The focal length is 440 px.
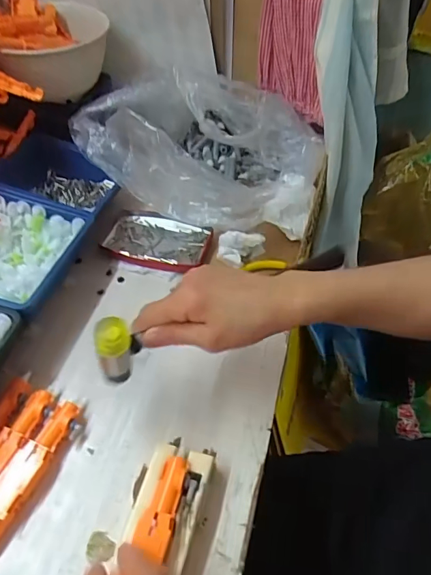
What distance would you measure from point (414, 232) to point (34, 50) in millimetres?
718

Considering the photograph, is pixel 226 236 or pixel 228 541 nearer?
pixel 228 541

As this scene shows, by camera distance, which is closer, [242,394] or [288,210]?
[242,394]

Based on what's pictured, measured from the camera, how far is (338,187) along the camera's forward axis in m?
0.508

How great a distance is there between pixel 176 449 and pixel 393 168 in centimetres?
94.8

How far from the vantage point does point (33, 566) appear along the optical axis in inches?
12.26

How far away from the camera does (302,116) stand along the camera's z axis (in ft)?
1.976

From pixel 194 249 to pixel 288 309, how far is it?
0.222 m

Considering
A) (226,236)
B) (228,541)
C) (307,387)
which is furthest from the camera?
(307,387)

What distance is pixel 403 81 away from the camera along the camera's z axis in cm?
54.3

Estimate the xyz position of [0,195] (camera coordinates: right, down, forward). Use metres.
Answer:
(-0.235, -0.101, 0.486)

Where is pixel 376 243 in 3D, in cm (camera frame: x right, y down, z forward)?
(32.9, -8.9, 90.0)

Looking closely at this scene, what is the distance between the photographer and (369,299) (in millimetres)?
331

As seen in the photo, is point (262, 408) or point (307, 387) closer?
point (262, 408)

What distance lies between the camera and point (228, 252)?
0.495m

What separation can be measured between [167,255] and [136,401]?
0.184 metres

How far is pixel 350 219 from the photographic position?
552 mm

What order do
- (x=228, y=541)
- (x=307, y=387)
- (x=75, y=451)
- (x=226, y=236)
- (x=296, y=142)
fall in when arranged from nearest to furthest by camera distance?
(x=228, y=541)
(x=75, y=451)
(x=226, y=236)
(x=296, y=142)
(x=307, y=387)

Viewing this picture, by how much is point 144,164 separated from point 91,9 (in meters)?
0.266

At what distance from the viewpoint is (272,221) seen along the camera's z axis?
19.90 inches

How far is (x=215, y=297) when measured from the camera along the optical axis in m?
0.314

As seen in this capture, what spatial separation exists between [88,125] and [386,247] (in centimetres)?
62.0

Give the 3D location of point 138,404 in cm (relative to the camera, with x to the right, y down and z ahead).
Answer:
(-6.7, 10.3, 39.3)
